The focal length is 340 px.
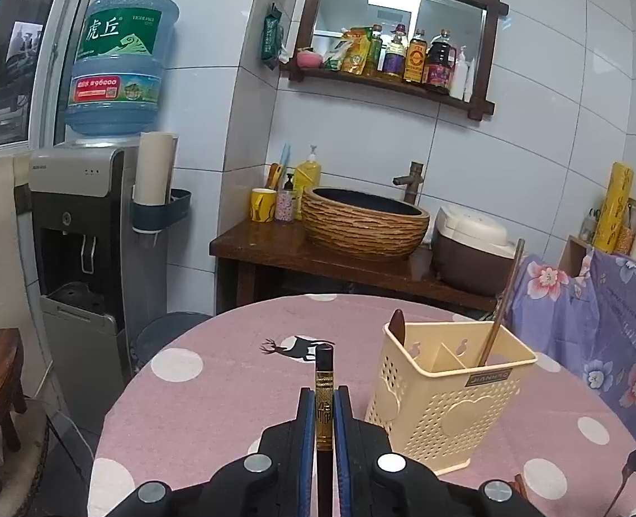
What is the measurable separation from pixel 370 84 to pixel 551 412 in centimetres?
111.0

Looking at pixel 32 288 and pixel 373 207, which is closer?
pixel 32 288

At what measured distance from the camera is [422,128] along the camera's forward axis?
3.804 feet

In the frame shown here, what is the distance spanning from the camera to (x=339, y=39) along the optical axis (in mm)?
1044

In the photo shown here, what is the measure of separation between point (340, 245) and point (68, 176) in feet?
2.36

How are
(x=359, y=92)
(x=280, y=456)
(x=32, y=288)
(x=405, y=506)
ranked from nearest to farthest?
(x=405, y=506) < (x=280, y=456) < (x=32, y=288) < (x=359, y=92)

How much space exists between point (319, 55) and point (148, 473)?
1225mm

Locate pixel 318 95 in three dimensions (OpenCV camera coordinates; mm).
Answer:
(1, -608, 1169)

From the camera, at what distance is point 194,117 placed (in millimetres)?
851

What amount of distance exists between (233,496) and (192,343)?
1.412 feet

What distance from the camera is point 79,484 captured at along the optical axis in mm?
706

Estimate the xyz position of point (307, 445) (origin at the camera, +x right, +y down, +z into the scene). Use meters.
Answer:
(-0.003, 0.050, 0.081)

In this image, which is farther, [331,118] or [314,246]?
[331,118]

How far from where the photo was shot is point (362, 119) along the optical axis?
1.18 m

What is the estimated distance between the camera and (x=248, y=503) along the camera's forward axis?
2.30 inches

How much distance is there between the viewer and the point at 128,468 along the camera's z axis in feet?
0.79

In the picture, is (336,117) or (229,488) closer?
(229,488)

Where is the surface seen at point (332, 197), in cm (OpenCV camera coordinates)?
(4.9, -20.7, 114.6)

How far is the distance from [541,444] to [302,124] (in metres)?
1.20

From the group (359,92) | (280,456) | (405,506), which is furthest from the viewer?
(359,92)

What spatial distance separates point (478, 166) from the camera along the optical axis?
1.17 m

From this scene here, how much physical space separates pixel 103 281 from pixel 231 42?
2.307ft

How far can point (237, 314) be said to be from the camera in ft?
1.81
